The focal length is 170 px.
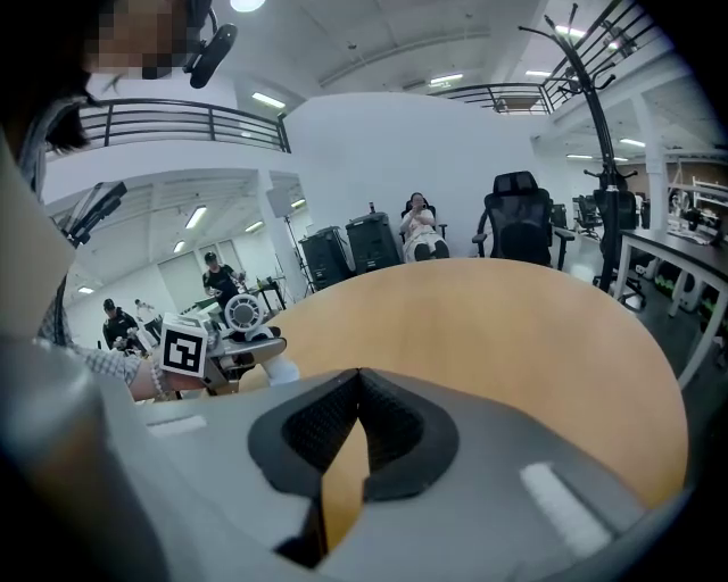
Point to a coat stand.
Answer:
[592,102]

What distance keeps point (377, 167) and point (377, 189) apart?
311 mm

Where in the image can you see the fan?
[241, 313]

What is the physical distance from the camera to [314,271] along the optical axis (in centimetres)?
244.5

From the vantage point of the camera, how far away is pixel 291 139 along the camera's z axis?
7.614 feet

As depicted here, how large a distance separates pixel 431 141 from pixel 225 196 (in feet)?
11.672

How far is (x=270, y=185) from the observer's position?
7.025 ft

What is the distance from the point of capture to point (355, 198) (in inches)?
95.69

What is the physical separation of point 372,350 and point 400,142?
2662 mm

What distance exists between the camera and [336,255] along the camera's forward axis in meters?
2.365

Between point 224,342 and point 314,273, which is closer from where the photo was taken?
point 224,342

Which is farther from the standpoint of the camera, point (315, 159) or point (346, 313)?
point (315, 159)

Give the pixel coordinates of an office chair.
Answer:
(521, 233)

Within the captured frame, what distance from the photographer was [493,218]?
1.064 m

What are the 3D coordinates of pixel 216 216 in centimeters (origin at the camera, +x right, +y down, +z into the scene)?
(-332.4, -163.6, 307.5)

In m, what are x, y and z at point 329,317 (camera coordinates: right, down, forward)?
(-0.092, 0.085, 0.477)

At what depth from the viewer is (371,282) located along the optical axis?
645 mm

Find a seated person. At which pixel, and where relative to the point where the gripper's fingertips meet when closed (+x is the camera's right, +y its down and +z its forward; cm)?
(423, 239), offset (72.9, -62.2, 179.7)

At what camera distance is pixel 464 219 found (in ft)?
6.679

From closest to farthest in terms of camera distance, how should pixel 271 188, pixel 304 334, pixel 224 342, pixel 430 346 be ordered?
pixel 224 342 → pixel 430 346 → pixel 304 334 → pixel 271 188

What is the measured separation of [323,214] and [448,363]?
9.667 feet
